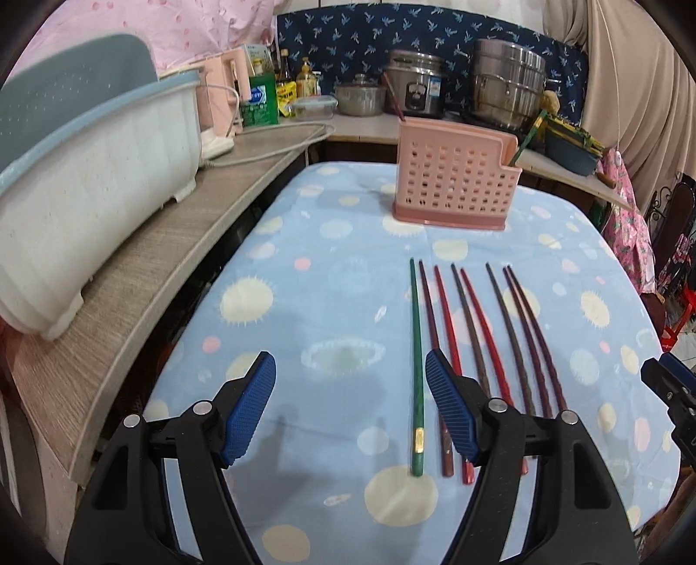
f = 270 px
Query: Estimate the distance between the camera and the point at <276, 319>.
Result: 262 mm.
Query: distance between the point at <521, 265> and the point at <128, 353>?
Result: 453 mm.
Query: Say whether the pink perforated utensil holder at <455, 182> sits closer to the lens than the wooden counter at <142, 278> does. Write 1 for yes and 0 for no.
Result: 0
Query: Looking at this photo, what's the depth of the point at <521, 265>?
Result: 311 mm.
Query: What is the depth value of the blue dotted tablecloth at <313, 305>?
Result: 274 mm.
